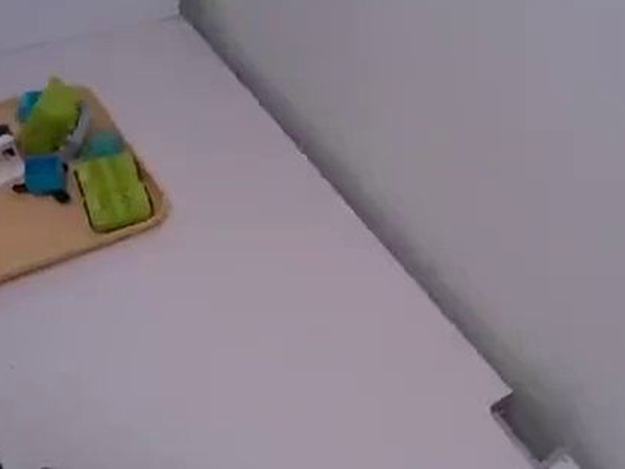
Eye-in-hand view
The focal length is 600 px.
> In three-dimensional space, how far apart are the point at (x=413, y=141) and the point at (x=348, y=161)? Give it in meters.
Just about 0.129m.
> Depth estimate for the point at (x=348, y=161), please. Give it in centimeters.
Estimated at 66.4cm.
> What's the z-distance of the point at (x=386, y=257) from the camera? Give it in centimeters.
The camera is 59.1cm from the point at (x=386, y=257).
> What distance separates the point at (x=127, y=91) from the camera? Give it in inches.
30.4in, roughly.
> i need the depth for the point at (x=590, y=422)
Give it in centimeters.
About 45.0cm.
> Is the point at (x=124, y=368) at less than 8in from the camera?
No.
